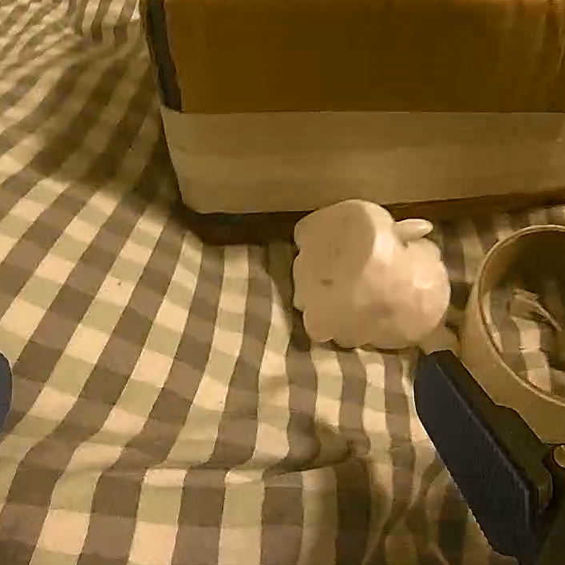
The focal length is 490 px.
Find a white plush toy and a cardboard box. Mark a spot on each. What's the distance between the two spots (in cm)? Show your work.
White plush toy: pixel (370, 281), depth ~ 15.3 cm
Cardboard box: pixel (507, 90), depth ~ 14.0 cm
Difference across the image ~ 8.0 cm
Depth difference = 15.3 - 14.0 = 1.3 cm
Straight-line distance = sqrt(difference across the image**2 + depth difference**2) = sqrt(8.0**2 + 1.3**2) = 8.1 cm
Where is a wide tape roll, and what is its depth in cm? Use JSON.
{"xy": [556, 252], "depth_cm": 17.1}
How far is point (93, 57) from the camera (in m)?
0.26
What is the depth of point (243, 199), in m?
0.18
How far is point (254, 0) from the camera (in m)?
0.12
